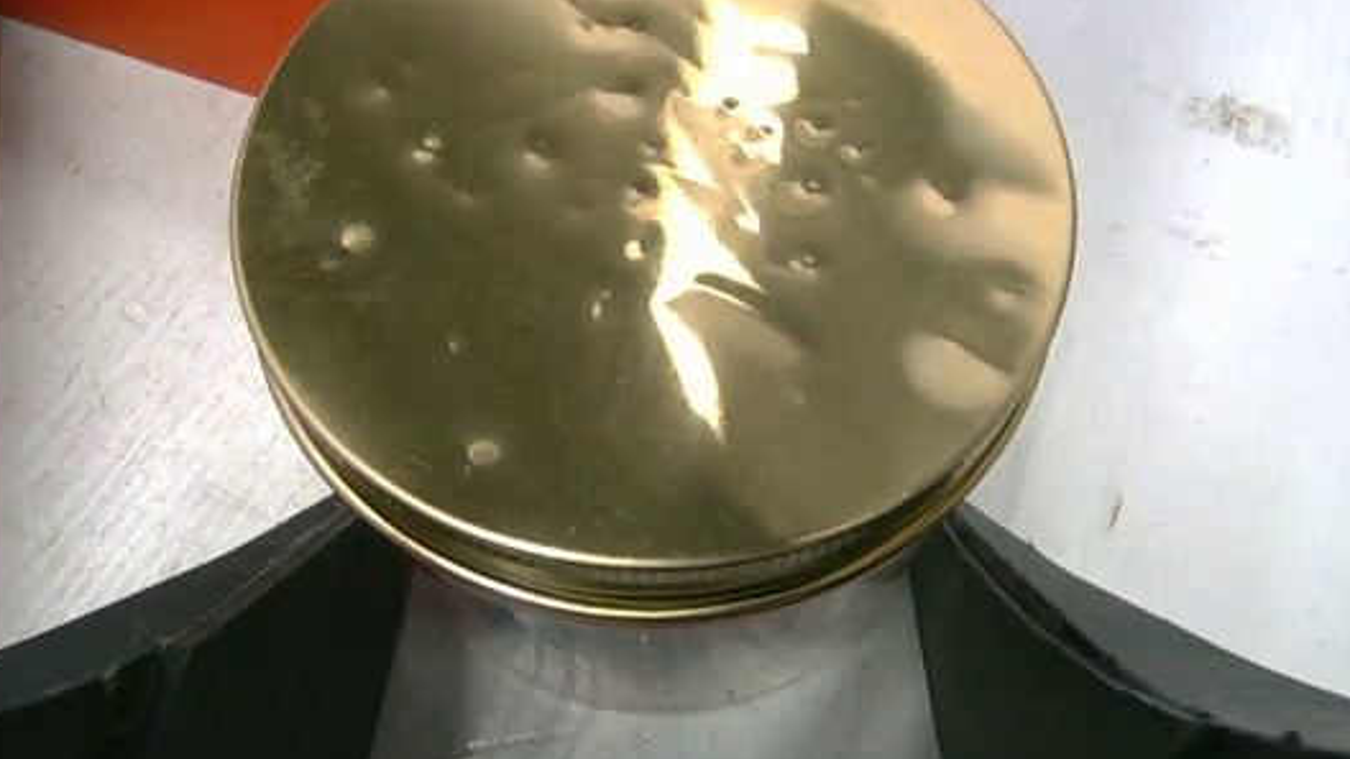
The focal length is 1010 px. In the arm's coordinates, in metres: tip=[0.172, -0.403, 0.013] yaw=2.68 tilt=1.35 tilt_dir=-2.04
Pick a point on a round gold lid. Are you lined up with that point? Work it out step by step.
Round gold lid: at (655, 192)
Going straight down, the gripper lands at: (659, 510)
Gap right in the picture ≈ 0.001 m
Gap up in the picture ≈ 0.008 m
Picture right, in the arm's axes = (cos(yaw), sin(yaw)) = (cos(2.68), sin(2.68)) = (-0.895, 0.445)
Picture up, in the arm's axes = (-sin(yaw), cos(yaw)) = (-0.445, -0.895)
Move = gap right × picture right + gap up × picture up = 0.001 × (-0.895, 0.445) + 0.008 × (-0.445, -0.895) = (-0.004, -0.007) m
Goal = tip + move = (0.172, -0.403) + (-0.004, -0.007) = (0.168, -0.410) m
Length of the move = √((-0.004)² + (-0.007)²) = 0.008 m
Lined up (within 0.02 m)? 0.008 < 0.02, so yes
